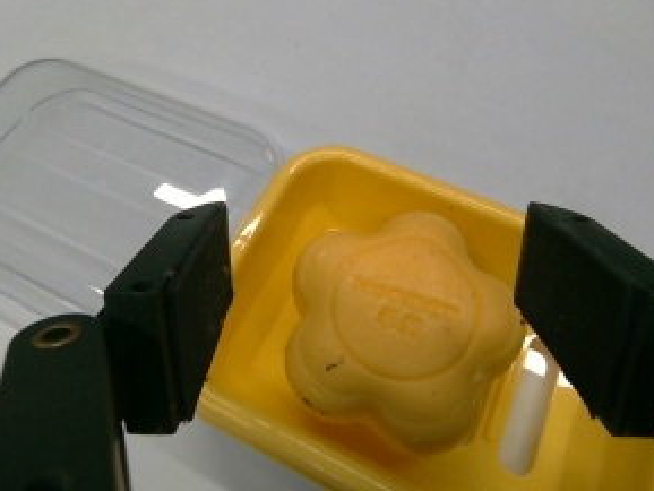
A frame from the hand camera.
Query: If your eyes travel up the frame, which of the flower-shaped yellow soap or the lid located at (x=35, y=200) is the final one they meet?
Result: the lid
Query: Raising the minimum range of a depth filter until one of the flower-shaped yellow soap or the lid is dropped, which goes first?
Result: the flower-shaped yellow soap
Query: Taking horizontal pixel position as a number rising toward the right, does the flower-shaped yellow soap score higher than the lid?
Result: yes
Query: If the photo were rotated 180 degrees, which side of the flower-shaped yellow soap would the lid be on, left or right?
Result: right
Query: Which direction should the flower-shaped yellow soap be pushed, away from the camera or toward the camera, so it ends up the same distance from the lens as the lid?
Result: away from the camera
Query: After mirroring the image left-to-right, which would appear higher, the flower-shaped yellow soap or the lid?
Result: the lid
